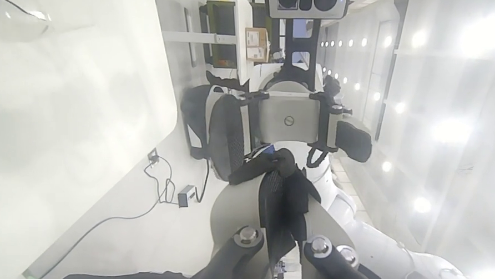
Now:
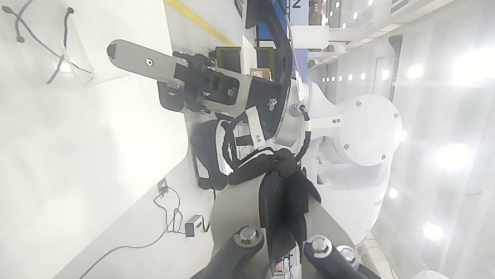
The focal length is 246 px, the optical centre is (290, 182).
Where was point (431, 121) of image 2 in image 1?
[431, 94]
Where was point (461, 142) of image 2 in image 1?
[459, 117]
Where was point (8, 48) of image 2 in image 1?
out of view
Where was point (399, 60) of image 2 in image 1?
[403, 25]
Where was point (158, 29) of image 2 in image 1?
out of view
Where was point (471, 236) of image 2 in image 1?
[459, 211]
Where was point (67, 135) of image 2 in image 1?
[19, 104]
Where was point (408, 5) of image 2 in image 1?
out of view
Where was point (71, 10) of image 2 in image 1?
out of view
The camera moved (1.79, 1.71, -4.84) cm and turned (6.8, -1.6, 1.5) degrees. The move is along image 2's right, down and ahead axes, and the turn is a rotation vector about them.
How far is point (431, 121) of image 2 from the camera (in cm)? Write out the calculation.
Match in image 1: (431, 94)
Lens distortion: small
With the camera's turn undone = (431, 94) rotated by (-6.8, 1.6, -1.5) degrees = (433, 121)
Shift in x = 433 - 431 = 2 px, too small to triangulate
Depth ≈ 489.9 cm
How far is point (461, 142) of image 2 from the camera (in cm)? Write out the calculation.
Match in image 1: (459, 117)
Lens distortion: small
With the camera's turn undone = (459, 117) rotated by (-6.8, 1.6, -1.5) degrees = (463, 142)
Shift in x = 463 - 461 = 2 px, too small to triangulate
Depth ≈ 434.4 cm
